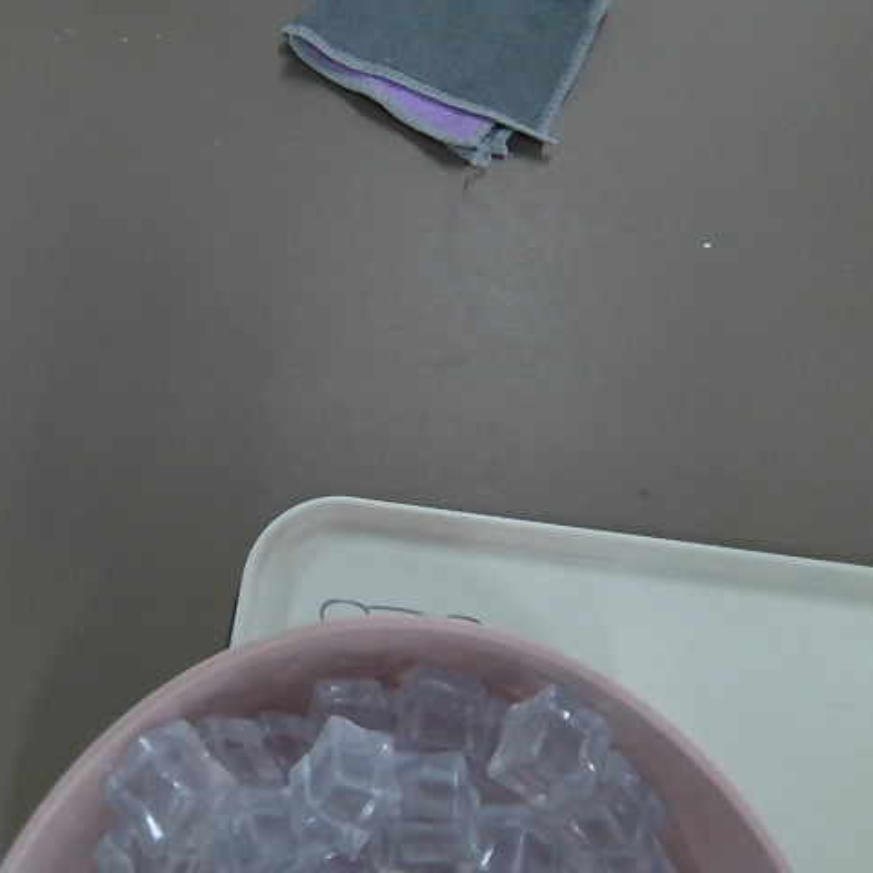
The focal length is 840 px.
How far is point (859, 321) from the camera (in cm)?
36.2
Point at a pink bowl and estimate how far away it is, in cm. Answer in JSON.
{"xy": [713, 835], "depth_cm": 21.0}
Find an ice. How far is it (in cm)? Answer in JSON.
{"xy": [555, 737], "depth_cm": 21.8}
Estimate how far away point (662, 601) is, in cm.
31.4
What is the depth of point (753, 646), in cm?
30.9
